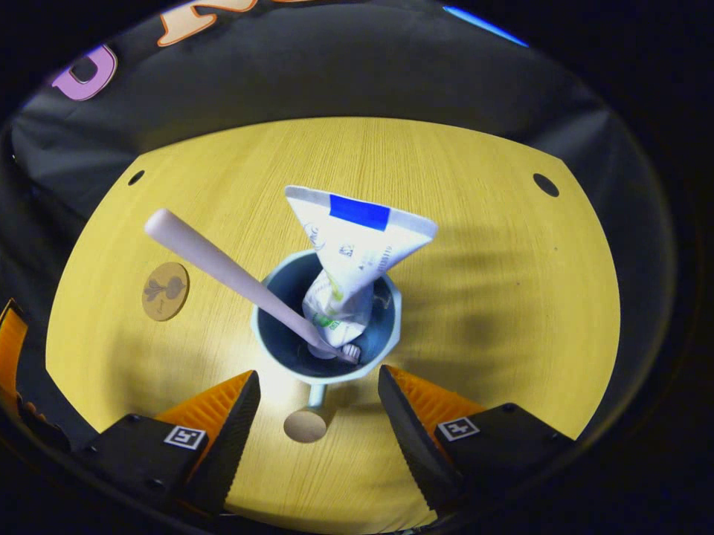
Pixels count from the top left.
**Question:** what depth is the surface at (451, 388) at
Round it.
**Answer:** 7 in

**Question:** what depth is the coaster at pixel (165, 290) at
Round it.
**Answer:** 8 in

**Question:** what depth is the surface at (266, 218) at
Round it.
**Answer:** 9 in

**Question:** what depth is the surface at (409, 337) at
Round it.
**Answer:** 8 in

**Question:** what depth is the desk at pixel (508, 313) at
Round it.
**Answer:** 8 in

**Question:** what depth is the surface at (295, 241) at
Round it.
**Answer:** 9 in

**Question:** What's the depth to the surface at (127, 237)? Round it.
**Answer:** 9 in

